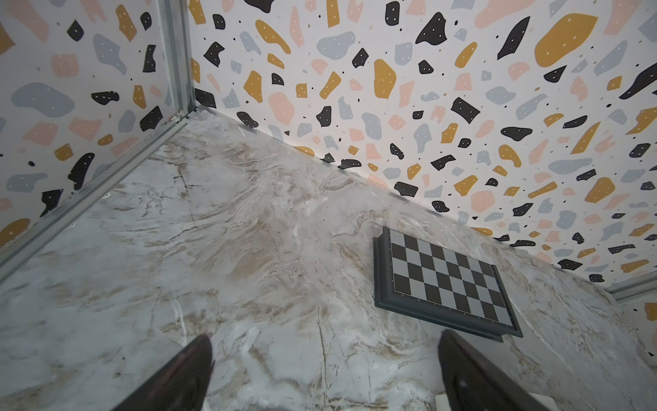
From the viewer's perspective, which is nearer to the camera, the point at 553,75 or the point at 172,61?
the point at 553,75

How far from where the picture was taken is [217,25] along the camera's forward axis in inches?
15.76

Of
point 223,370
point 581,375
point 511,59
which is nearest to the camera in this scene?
point 223,370

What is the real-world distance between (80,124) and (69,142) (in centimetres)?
2.8

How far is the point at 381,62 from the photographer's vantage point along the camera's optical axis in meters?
0.39

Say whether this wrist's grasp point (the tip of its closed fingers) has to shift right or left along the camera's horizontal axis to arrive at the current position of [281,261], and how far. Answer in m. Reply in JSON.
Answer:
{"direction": "left", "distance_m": 0.064}

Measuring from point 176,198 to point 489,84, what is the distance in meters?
0.53

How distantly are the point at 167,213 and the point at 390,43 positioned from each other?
42.3 cm

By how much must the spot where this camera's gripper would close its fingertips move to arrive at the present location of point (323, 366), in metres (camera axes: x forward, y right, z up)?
(0.193, -0.001, -0.123)

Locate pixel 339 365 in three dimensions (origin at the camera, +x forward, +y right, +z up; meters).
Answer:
(0.294, 0.019, -0.177)

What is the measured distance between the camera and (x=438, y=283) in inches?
14.89

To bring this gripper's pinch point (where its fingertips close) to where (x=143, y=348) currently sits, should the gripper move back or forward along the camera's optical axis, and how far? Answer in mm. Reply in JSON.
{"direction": "forward", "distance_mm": 147}

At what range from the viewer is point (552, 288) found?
0.54 metres

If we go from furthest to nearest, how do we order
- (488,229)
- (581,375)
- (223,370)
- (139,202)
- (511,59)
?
(488,229), (581,375), (511,59), (139,202), (223,370)

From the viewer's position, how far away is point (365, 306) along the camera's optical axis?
0.35 meters

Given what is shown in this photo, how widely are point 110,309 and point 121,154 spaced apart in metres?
0.28

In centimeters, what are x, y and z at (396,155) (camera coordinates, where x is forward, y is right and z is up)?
(50.9, 16.0, 12.5)

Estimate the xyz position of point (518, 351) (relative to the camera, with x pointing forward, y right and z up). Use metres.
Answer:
(0.402, 0.341, -0.220)

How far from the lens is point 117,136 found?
1.270 ft

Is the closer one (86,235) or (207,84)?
(86,235)

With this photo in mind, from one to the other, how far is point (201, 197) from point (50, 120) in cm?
18.8

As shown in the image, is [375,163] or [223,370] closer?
[223,370]

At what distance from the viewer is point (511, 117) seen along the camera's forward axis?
1.355ft

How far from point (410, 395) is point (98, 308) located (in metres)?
0.38

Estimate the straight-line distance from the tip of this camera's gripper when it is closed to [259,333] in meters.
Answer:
0.22

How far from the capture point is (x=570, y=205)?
0.51m

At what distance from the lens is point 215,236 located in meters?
0.34
